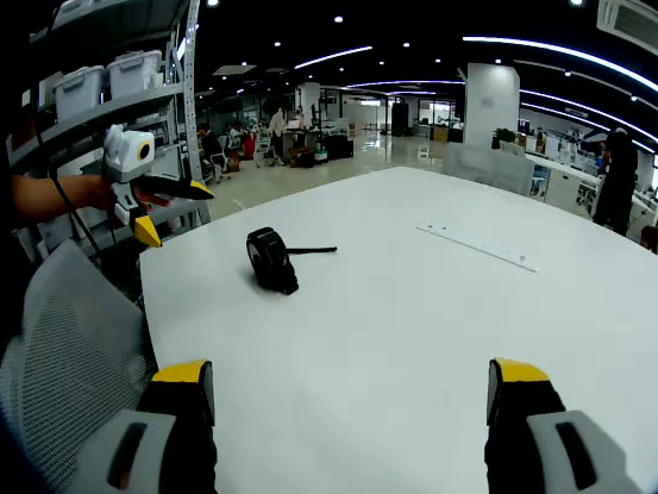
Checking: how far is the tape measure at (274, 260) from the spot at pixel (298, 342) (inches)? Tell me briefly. Best guess: 5.3 inches.
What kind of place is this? It is a large open-plan office or workshop with a dark ceiling and strip lights.
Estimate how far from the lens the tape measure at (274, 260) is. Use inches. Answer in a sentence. The depth is 15.0 inches.
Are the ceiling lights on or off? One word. On
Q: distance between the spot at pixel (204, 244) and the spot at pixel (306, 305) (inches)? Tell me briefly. Straight line: 13.7 inches.
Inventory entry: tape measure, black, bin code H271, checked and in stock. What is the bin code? The bin code is H271.
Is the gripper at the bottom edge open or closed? Open, with its jaws wide apart
